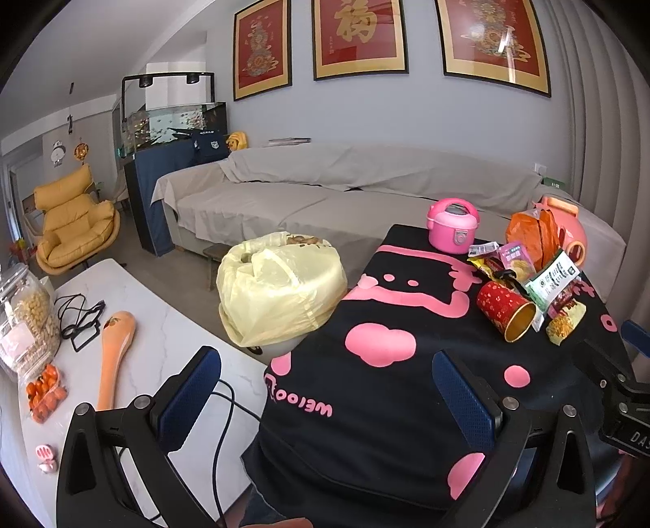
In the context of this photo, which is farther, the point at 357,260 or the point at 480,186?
the point at 480,186

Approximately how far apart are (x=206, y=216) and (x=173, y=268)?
0.548 meters

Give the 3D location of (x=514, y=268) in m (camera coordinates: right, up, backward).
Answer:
(0.339, 0.012, -0.355)

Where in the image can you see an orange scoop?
(116, 349)

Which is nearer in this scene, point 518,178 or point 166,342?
point 166,342

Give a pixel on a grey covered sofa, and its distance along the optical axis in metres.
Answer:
[325,195], 1.280 metres

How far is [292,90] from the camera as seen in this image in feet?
5.035

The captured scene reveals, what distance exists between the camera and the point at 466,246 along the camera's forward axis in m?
0.481

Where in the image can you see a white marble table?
(163,349)

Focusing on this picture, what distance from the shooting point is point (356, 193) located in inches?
51.34

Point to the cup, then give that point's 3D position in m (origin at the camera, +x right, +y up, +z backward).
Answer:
(504, 311), at (0.241, -0.050, -0.273)

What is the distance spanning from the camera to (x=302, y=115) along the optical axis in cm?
161.4

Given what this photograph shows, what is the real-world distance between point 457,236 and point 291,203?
35.32 inches

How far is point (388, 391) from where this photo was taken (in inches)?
9.65

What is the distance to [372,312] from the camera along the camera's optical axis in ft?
1.184

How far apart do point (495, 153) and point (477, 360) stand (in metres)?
1.407

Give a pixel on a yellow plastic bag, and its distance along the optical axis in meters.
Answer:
[276, 293], 0.380 meters

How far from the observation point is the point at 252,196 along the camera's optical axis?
133.7 centimetres

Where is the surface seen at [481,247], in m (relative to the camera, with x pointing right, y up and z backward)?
(0.277, 0.049, -0.381)

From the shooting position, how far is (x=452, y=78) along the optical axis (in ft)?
3.249

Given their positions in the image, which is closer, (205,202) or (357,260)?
(357,260)

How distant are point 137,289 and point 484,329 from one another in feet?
2.849
